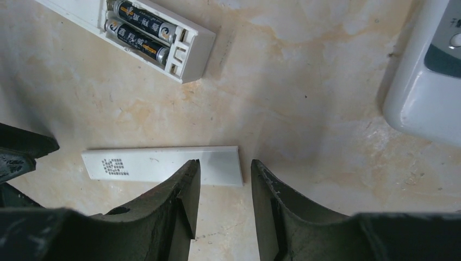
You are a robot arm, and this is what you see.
How far must you still advance to be level with the slim dark battery near (119, 29)? Roughly is fine.
48 mm
how far left or right do the fingers have to go to be in line with the slim dark battery near (119, 29)
Roughly is fine.
left by 59 mm
